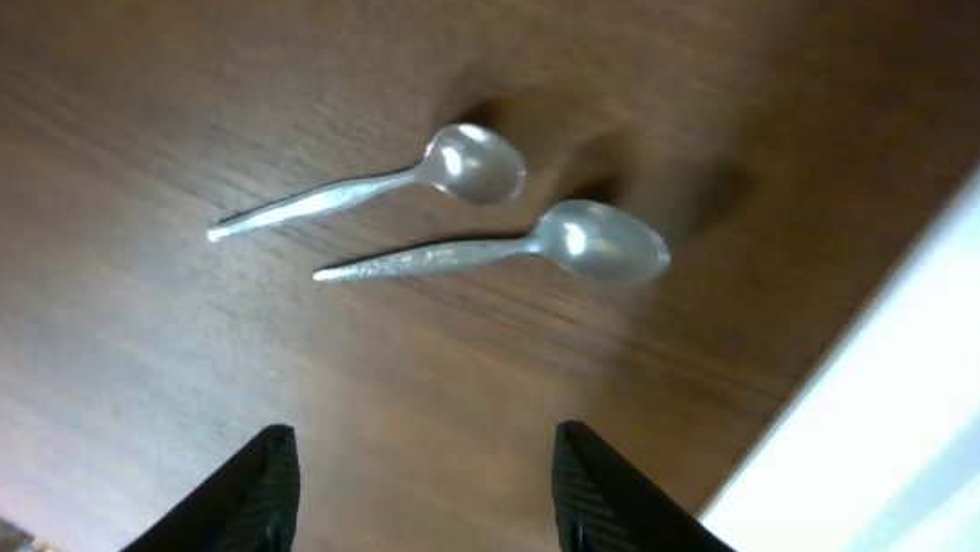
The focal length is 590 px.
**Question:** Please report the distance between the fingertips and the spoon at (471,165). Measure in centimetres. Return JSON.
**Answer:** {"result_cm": 11.1}

